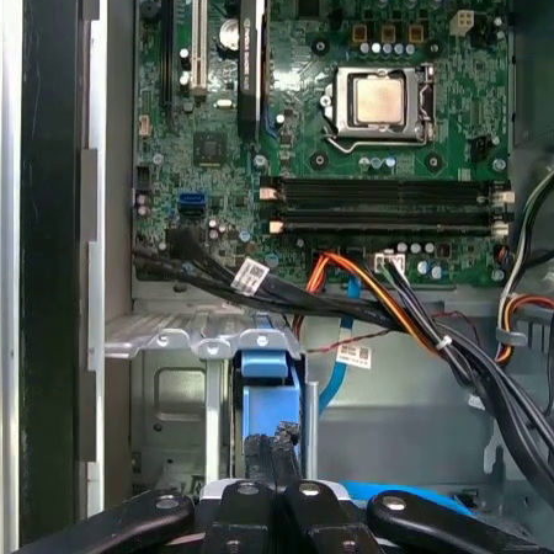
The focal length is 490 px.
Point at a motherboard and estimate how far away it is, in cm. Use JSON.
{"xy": [323, 101], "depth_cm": 31.6}
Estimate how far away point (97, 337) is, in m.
0.168
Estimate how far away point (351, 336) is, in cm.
28.0
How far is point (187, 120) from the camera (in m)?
0.317
